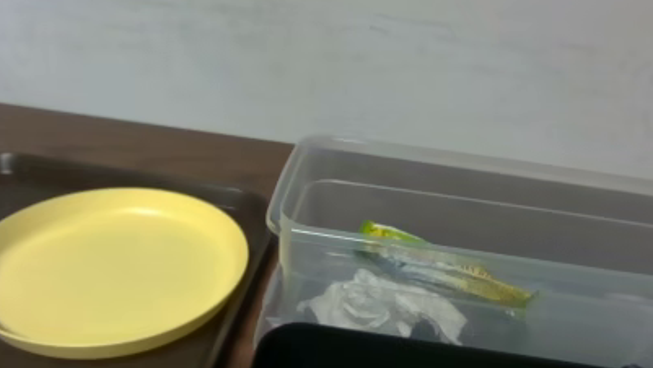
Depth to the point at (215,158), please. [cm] 56.5
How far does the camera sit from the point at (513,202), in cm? 37.9
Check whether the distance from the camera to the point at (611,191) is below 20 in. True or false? True
